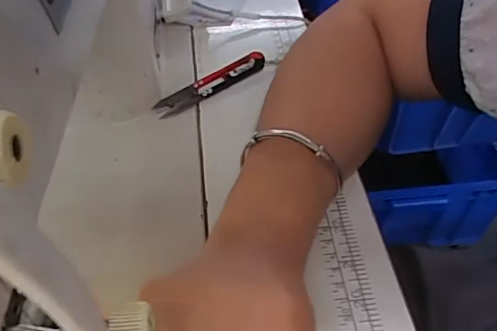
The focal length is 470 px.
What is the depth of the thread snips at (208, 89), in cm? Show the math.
Edges: (157, 110), (263, 54)
True span ~ 10.8 cm
Span in the image = sqrt((263 - 157)**2 + (110 - 54)**2) = 120 px
Distance = focal length * true span / span in the image = 470 * 10.8 / 120 = 42.3 cm
